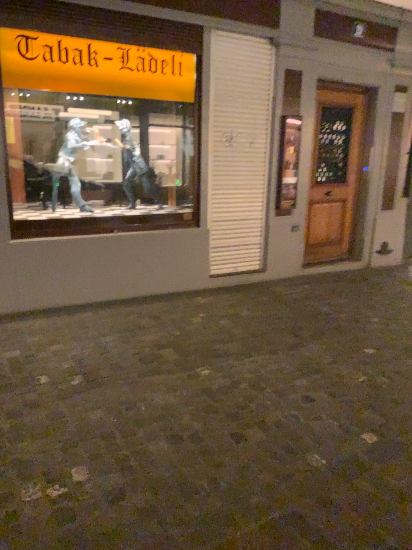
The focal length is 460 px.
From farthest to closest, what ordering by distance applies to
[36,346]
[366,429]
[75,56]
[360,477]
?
1. [75,56]
2. [36,346]
3. [366,429]
4. [360,477]

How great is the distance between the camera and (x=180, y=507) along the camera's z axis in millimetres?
1949

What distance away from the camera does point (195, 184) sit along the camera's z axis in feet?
15.6

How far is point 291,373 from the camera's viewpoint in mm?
3156

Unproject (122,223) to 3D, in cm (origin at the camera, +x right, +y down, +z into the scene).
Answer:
(-81, -45, 448)

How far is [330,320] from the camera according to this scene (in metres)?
4.20

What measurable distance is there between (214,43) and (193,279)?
7.77 feet

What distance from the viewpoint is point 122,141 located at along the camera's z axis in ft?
15.1

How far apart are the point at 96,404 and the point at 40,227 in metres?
2.02

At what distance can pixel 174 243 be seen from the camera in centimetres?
469

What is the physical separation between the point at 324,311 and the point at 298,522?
2734 millimetres

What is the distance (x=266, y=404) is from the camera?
2766mm

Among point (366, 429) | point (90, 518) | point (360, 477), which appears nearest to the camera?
point (90, 518)

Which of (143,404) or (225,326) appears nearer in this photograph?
(143,404)

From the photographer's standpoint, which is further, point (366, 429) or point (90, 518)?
point (366, 429)

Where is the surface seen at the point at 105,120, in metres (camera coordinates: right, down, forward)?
(-0.98, -1.45, 4.47)

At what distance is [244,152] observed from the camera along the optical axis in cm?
500

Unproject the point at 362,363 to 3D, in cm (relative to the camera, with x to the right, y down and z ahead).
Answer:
(116, 69, 337)

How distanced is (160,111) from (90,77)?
83 cm

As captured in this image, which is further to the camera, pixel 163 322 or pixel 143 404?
pixel 163 322

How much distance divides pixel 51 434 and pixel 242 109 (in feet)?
12.3

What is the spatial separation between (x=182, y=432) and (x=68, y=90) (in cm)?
304

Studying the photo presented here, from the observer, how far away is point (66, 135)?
4.34 metres
